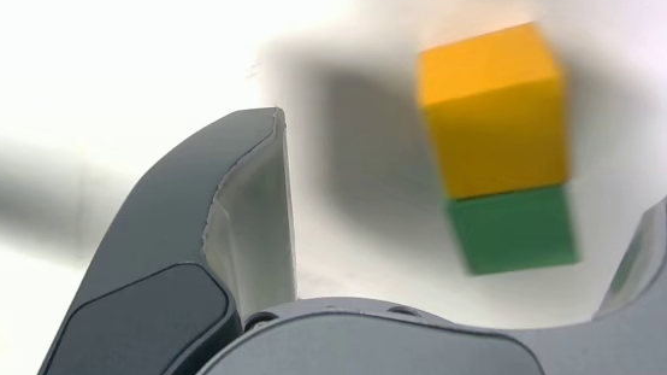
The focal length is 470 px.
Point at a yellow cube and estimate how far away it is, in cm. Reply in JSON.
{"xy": [490, 89], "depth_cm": 13.9}
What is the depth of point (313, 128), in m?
0.21
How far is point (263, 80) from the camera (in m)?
0.20
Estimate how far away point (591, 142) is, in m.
0.18
